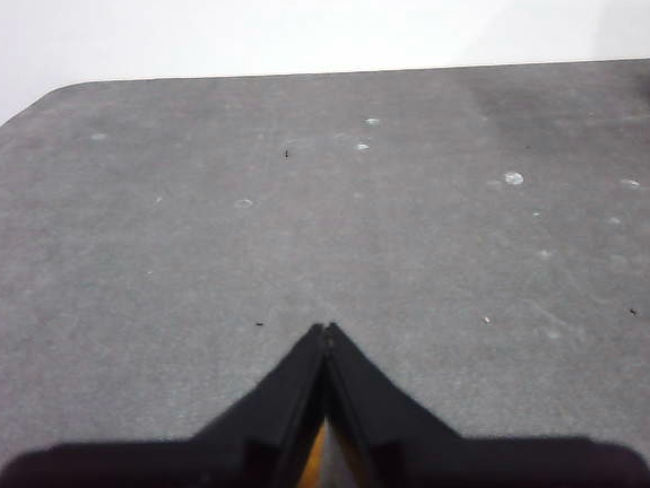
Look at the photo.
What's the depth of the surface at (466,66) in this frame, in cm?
It's about 72.8cm away.
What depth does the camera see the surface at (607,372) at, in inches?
Depth: 10.5in.
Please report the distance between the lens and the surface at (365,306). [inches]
Roughly 12.5in.
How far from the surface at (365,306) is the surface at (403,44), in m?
0.516m or so.
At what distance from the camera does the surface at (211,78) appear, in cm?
The depth is 73.4cm.
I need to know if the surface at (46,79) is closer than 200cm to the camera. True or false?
True.
